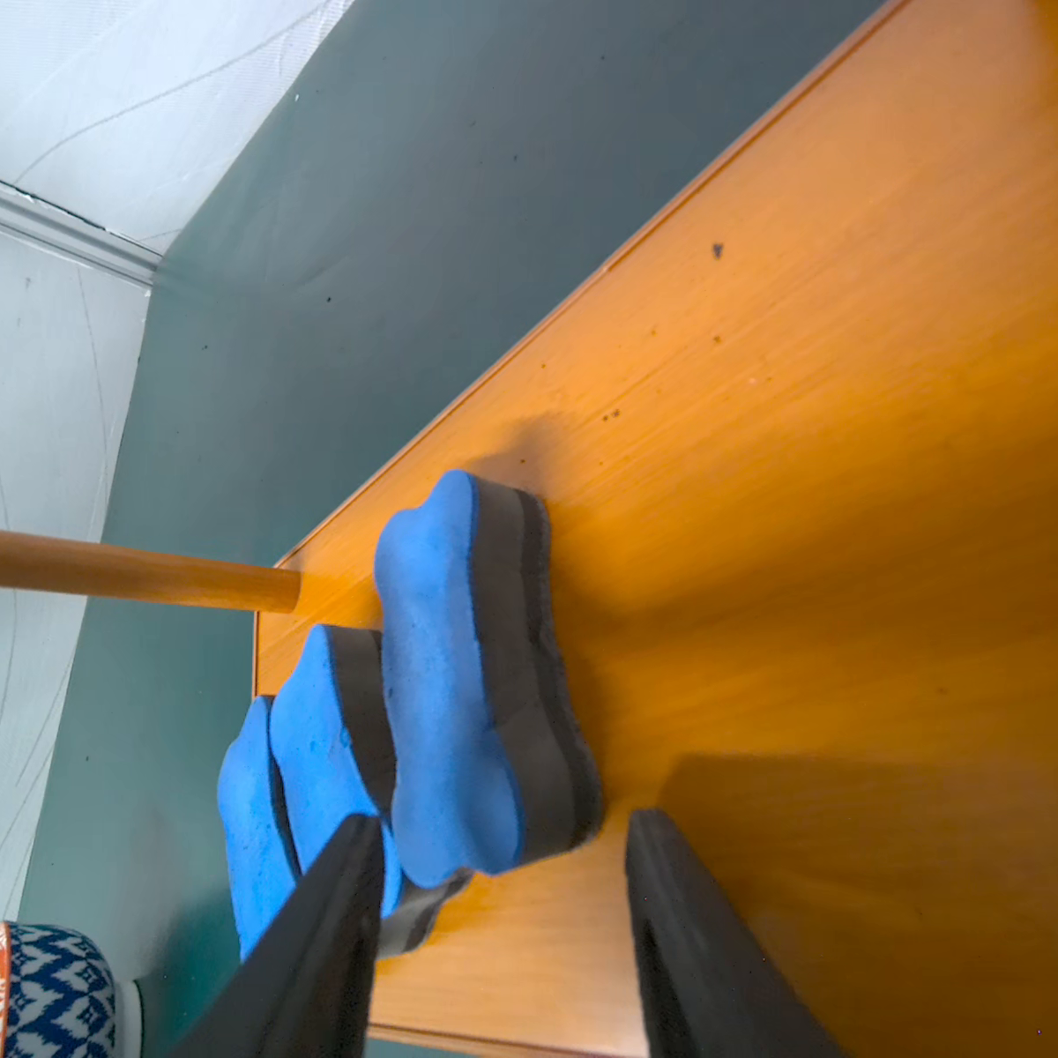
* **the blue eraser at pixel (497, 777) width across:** 3.6 centimetres
